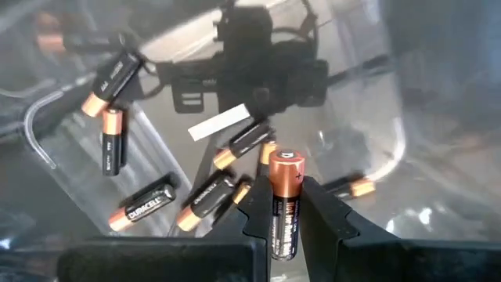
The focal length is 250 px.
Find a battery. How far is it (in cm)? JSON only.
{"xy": [286, 159], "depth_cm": 9.3}
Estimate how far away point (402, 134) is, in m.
0.185
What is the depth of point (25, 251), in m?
0.212
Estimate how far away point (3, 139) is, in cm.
17.1
